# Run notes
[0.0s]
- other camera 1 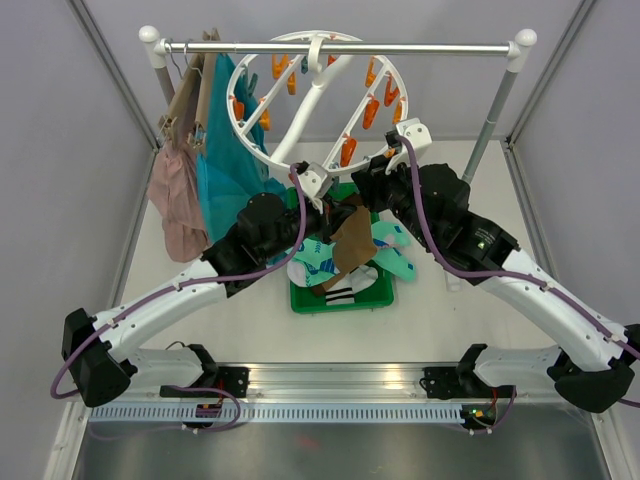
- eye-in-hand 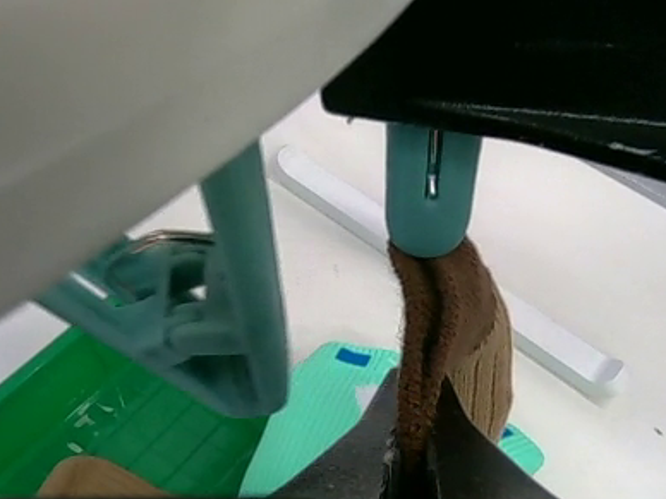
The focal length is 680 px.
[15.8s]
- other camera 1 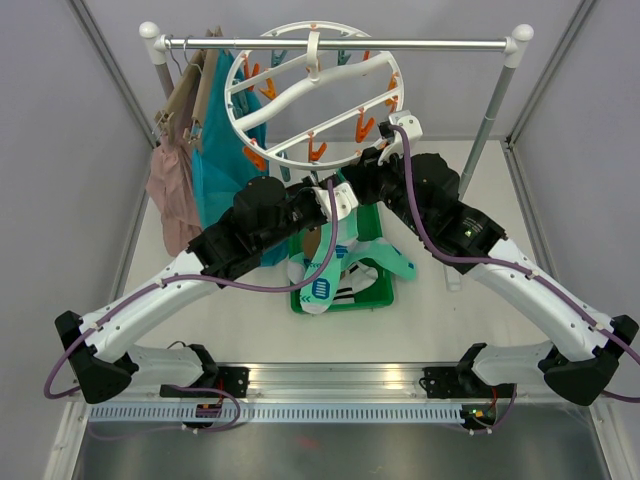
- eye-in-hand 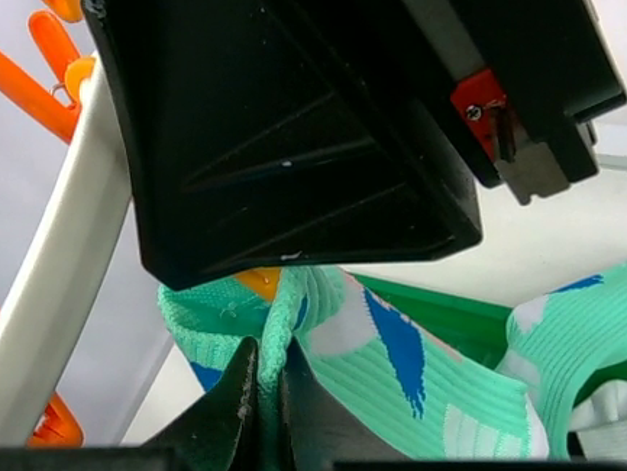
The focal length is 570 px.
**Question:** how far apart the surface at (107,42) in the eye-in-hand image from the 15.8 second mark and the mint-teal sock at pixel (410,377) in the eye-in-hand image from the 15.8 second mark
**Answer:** 16.1 centimetres

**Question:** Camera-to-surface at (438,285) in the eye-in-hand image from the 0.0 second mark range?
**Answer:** 11.9 centimetres

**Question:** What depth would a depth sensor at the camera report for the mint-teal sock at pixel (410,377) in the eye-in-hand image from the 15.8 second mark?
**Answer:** 20.3 centimetres

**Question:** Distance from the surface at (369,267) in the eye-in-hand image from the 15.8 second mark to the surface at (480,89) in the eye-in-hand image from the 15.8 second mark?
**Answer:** 53.3 centimetres

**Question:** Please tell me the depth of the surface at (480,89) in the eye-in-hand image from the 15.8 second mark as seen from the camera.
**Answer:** 7.4 centimetres

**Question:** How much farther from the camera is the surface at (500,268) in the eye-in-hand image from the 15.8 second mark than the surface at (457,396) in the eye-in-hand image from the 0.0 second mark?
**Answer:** 40.3 centimetres

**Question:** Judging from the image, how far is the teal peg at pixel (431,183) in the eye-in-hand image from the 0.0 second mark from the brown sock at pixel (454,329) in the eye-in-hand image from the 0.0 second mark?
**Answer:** 2.6 centimetres

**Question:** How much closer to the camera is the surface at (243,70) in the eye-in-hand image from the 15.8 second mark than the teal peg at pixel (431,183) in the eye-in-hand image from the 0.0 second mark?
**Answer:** 3.0 centimetres

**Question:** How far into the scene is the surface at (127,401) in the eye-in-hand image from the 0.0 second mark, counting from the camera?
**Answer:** 50.0 centimetres

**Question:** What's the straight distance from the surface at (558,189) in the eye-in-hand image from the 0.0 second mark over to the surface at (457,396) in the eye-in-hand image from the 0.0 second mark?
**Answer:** 58.5 centimetres

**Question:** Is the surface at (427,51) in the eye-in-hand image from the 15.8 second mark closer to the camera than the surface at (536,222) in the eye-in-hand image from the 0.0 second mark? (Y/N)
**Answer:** Y

